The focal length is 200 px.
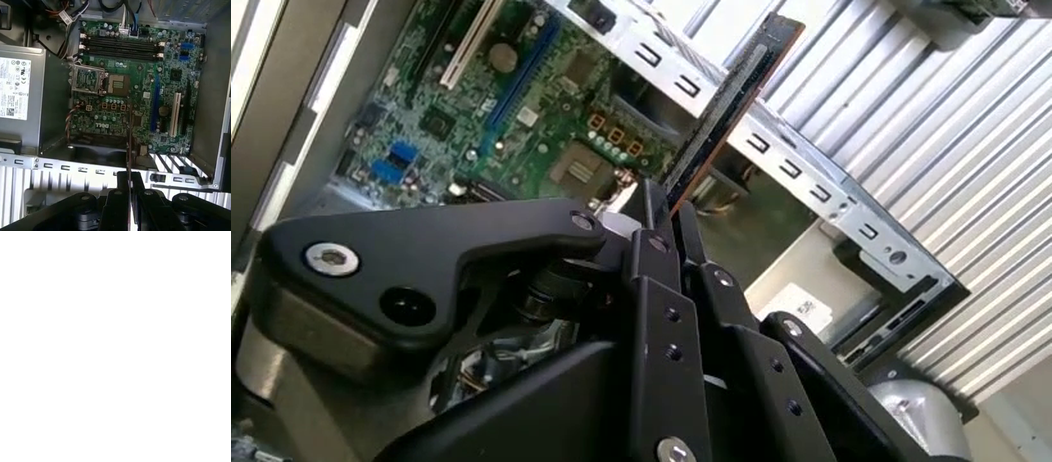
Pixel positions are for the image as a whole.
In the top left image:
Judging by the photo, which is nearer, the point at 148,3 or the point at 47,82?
the point at 47,82

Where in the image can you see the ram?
[129,136]

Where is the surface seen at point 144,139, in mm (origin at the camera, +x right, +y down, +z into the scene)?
(58, 48, 411)

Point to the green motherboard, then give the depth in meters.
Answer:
[130,98], 0.402 meters

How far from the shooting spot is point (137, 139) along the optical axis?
0.41m

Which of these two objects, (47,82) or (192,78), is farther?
(192,78)

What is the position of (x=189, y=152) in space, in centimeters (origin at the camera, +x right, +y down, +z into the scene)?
(15.1, 7.6, 41.0)

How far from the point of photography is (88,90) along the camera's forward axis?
0.39m

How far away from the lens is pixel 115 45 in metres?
0.39

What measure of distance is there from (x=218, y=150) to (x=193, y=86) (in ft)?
0.57

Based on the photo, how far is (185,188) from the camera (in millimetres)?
258

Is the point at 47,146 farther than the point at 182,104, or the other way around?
the point at 182,104

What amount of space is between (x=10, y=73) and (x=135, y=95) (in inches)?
8.86

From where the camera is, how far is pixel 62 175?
1.403 ft

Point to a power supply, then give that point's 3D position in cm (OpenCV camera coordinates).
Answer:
(11, 93), at (-13.6, -2.9, 26.3)

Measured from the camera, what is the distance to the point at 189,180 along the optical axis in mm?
252

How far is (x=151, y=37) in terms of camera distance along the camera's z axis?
380mm

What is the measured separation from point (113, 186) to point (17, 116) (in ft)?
0.82

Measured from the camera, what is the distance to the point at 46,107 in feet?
0.92

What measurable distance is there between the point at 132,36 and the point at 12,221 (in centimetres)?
46.8
